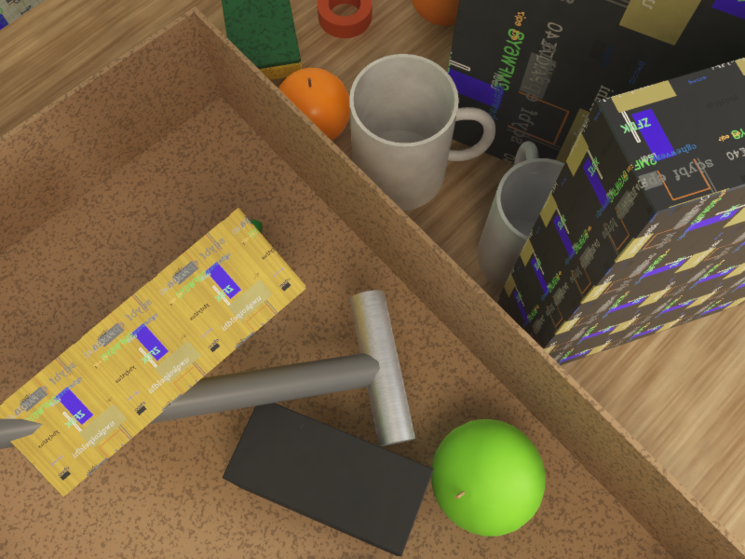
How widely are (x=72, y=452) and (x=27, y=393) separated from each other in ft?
0.151

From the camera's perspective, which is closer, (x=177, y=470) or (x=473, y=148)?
(x=177, y=470)

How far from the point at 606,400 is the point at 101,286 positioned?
0.440 m

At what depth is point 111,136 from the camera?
64.1 cm

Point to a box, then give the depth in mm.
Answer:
(640, 219), 335 mm

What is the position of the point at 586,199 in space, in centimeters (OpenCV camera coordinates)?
(11.1, -4.1, 38.4)

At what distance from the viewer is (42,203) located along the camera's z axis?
25.25 inches

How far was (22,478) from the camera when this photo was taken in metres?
0.584

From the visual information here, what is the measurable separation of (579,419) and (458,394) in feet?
0.373

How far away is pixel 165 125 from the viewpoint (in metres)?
0.683

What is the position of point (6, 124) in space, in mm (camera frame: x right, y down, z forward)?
(-348, -147, 702)

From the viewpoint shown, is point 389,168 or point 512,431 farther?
point 389,168

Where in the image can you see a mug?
(406, 115)

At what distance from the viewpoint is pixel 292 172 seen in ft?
2.237

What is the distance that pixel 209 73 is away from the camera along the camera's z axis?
2.208ft

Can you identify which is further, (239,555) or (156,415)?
(239,555)

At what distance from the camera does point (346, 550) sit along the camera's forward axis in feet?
1.858

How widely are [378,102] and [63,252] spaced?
12.10 inches

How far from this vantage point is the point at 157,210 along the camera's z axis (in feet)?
2.191
